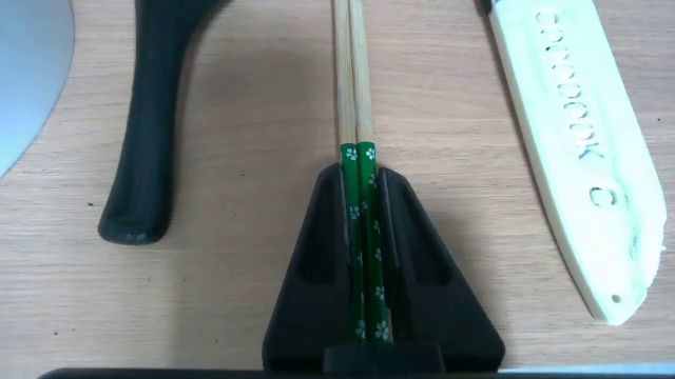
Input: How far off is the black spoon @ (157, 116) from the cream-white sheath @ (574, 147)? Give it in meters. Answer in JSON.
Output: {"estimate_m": 0.156}
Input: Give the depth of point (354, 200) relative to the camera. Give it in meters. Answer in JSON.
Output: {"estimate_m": 0.122}
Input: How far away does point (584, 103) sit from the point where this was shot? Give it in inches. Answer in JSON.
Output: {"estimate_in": 5.3}
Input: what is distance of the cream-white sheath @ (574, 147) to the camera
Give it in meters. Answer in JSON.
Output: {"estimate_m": 0.130}
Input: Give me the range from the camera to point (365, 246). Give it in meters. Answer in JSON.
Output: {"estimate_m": 0.119}
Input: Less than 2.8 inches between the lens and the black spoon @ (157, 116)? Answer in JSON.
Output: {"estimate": false}
